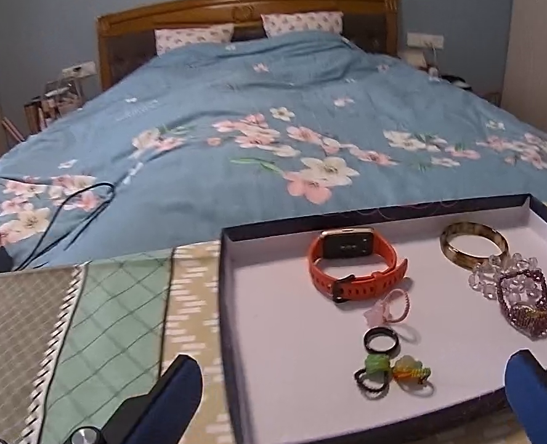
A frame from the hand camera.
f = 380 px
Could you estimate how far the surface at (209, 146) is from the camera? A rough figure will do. About 65 cm from the camera.
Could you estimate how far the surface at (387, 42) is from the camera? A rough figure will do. About 201 cm from the camera.
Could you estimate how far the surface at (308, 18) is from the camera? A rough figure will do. About 183 cm from the camera.
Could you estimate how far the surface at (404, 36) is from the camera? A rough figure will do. About 209 cm from the camera.
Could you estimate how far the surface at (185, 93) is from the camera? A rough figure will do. About 109 cm from the camera.
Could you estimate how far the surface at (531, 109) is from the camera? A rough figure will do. About 195 cm from the camera.
